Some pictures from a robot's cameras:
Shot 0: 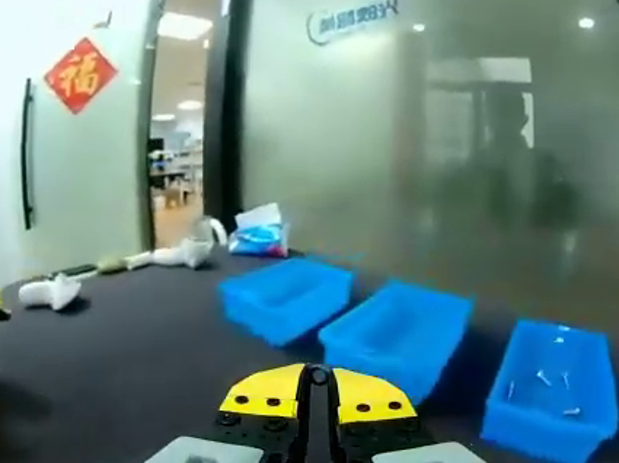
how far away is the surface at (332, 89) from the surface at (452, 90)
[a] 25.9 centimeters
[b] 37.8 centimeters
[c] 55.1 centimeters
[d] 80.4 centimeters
a
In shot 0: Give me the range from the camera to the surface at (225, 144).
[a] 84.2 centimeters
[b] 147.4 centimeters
a
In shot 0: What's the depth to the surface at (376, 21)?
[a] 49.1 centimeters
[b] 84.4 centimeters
a
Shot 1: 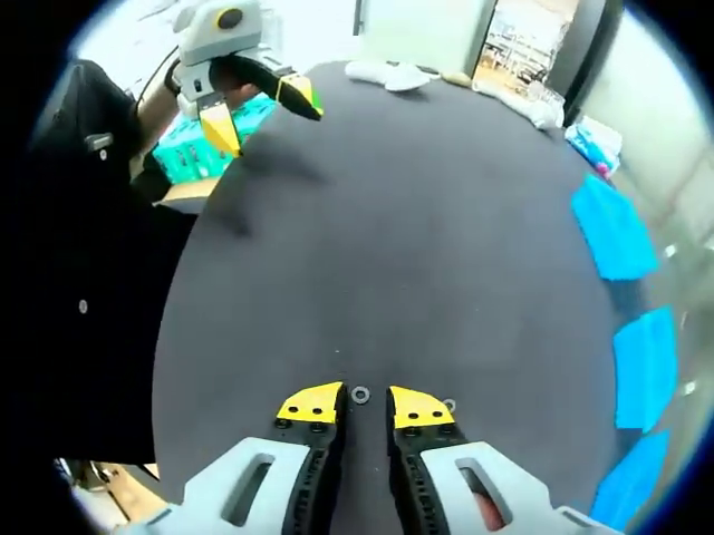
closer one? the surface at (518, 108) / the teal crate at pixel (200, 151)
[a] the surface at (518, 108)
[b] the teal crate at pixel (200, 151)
a
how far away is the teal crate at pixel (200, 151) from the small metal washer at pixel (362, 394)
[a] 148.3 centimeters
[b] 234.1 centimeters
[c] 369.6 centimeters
a
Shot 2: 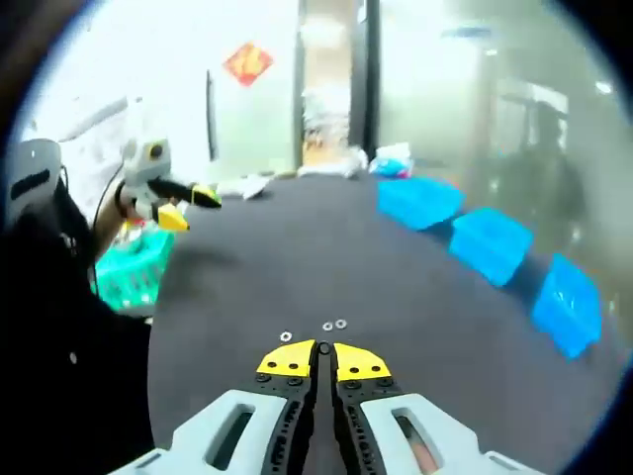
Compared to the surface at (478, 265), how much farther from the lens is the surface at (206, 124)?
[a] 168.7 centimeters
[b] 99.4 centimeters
b
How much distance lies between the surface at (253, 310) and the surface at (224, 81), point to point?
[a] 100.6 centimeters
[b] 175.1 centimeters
b
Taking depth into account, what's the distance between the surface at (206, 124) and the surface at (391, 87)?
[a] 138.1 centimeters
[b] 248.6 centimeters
a
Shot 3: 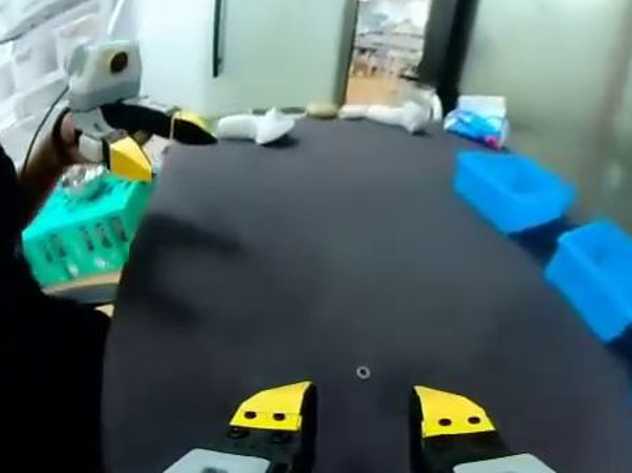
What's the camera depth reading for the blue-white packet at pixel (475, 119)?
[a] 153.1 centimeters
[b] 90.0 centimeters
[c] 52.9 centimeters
c
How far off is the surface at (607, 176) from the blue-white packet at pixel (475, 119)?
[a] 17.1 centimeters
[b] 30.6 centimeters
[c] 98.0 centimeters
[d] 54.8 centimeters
b
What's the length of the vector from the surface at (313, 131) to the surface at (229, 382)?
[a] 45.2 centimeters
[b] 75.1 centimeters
a
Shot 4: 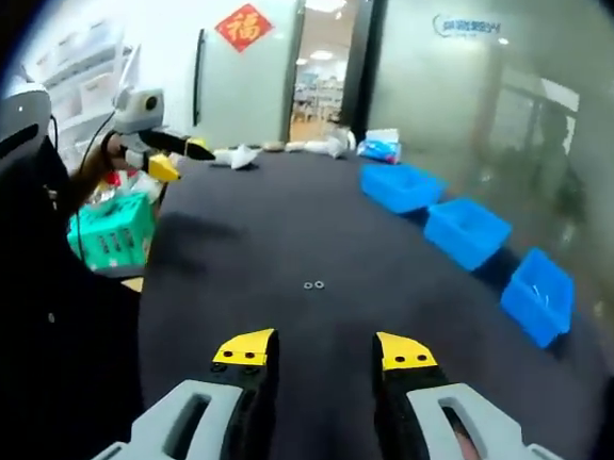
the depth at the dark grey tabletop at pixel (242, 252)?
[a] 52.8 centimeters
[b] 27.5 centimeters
b
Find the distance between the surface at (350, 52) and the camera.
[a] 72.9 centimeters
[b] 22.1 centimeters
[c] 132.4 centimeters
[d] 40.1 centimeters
a
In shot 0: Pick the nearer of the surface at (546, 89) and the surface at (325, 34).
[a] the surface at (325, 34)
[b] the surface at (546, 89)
b
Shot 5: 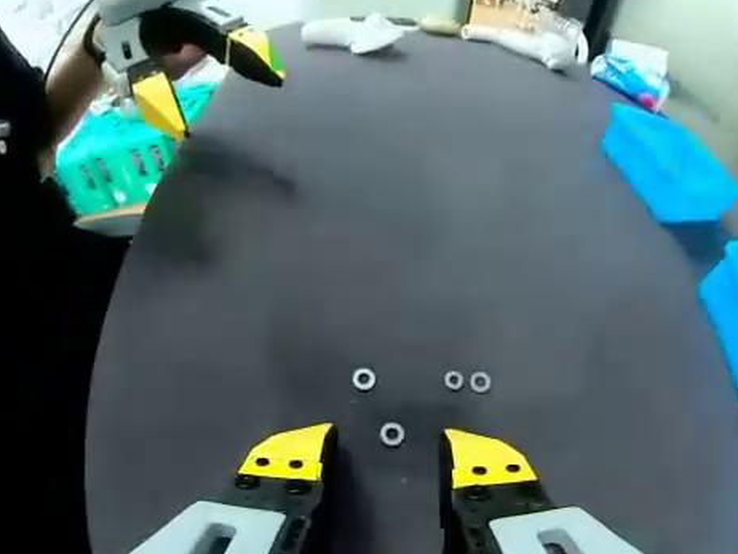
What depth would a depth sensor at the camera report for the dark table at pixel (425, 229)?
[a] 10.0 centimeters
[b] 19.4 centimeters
b
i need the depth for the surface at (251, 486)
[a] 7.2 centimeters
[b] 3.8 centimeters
a
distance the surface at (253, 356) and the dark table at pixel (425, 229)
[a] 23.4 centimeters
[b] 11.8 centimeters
b
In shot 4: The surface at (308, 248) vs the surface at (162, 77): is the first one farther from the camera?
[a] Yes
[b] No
b
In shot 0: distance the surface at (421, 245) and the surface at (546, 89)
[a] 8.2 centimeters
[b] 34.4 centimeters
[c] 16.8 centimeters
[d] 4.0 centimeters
b
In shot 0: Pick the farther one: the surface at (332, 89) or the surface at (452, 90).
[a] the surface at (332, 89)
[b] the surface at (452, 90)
a
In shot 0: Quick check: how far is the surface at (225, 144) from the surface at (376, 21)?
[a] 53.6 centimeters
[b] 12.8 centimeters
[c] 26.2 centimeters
a
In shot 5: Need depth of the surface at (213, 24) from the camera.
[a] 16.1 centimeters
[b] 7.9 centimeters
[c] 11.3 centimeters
a
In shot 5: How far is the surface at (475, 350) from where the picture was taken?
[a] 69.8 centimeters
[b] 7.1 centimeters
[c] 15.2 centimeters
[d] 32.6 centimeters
c
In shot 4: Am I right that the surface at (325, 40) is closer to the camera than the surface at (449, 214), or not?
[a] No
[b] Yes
a
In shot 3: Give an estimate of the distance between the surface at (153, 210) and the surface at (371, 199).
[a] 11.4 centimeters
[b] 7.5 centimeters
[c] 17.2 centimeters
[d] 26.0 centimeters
d
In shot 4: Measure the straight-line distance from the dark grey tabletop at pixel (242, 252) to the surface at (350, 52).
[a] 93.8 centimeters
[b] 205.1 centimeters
a
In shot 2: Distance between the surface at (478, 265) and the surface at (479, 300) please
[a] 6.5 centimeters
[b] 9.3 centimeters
a
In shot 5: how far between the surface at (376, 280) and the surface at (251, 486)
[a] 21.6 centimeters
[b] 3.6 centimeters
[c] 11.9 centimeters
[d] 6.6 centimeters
c
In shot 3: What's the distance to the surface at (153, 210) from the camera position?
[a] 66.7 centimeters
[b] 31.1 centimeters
b
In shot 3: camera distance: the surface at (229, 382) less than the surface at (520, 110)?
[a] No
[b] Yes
b
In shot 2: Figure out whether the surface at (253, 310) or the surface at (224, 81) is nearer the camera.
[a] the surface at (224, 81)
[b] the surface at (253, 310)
b
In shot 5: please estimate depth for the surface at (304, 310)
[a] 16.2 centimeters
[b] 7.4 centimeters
a
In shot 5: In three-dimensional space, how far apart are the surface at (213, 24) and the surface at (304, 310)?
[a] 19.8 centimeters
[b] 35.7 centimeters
a
